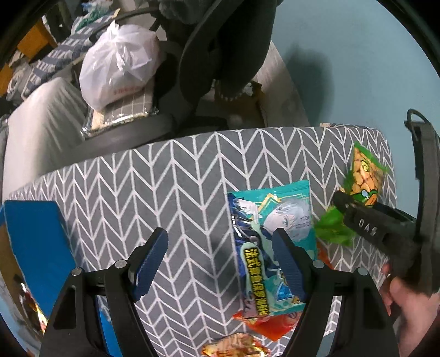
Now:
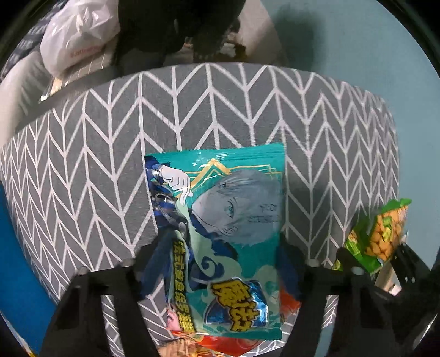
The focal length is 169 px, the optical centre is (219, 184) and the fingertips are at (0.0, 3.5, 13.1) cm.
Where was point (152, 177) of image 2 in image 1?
[233, 206]
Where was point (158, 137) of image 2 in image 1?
[234, 181]
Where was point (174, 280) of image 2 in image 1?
[250, 276]
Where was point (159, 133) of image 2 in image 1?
[235, 179]
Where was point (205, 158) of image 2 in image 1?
[265, 193]
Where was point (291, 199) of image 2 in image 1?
[314, 216]
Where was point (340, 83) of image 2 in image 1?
[344, 131]
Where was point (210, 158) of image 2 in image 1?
[268, 193]
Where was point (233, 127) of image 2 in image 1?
[279, 174]
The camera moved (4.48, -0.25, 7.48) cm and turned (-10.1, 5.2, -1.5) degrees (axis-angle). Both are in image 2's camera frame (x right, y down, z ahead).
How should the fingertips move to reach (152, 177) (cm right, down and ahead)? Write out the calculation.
In image 1: (233, 206)
Lens distortion: too large to triangulate
Depth by eye ≈ 11.2 cm
Right of the camera ≈ -4.7 cm
Down from the camera ≈ -0.5 cm
From the fingertips = (right, down, depth) − fingertips = (-4.7, -0.5, 11.2) − (0.0, 3.5, 13.1) = (-4.7, -4.0, -1.9) cm
Between the fingers? no
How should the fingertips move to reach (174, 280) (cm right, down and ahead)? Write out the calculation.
In image 1: (250, 276)
Lens distortion: too large to triangulate
Depth by eye ≈ 9.5 cm
Right of the camera ≈ -2.9 cm
Down from the camera ≈ 6.3 cm
From the fingertips = (right, down, depth) − fingertips = (-2.9, 6.3, 9.5) − (0.0, 3.5, 13.1) = (-2.9, 2.8, -3.6) cm
Between the fingers? maybe
